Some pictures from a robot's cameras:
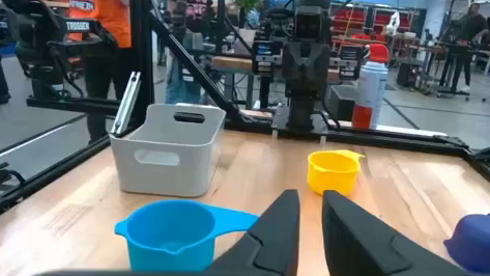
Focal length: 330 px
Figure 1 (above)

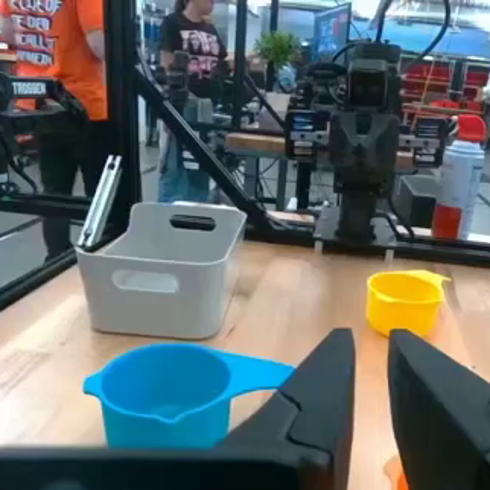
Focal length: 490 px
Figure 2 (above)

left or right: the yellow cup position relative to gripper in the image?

right

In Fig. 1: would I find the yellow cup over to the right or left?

right

